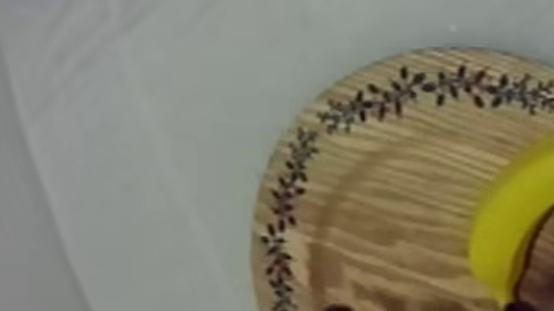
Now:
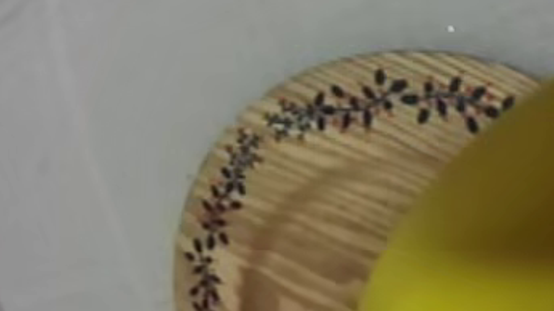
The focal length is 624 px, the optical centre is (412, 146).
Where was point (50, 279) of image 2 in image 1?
[139, 286]
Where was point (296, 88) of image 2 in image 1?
[340, 90]
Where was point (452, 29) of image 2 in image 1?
[454, 29]
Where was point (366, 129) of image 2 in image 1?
[398, 115]
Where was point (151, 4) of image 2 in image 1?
[215, 37]
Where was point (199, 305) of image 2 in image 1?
[275, 281]
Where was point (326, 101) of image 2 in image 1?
[365, 97]
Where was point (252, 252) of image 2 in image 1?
[317, 229]
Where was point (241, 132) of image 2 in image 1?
[300, 130]
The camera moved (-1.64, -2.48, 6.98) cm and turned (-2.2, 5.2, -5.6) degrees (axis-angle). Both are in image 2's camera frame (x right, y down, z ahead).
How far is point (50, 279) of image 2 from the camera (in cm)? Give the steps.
Match in image 1: (139, 286)
Lens distortion: too large to triangulate
Depth ≈ 42.1 cm
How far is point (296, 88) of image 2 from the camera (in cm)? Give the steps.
Match in image 1: (340, 90)
Lens distortion: small
With the camera's turn undone = (340, 90) rotated by (2.2, -5.2, 5.6) degrees = (289, 55)
Parallax in y = 55 − 88 = -33 px
Pixels from centre = 55 − 146 = -91 px
Depth = (focal length × move down − pixels from centre × move ahead) ÷ parallax = (624 × (-2.48) − (-91) × 6.98) ÷ (-33) = (-1547.52 − (-635.18)) ÷ (-33) = -912.34 ÷ (-33) = 27.6 cm
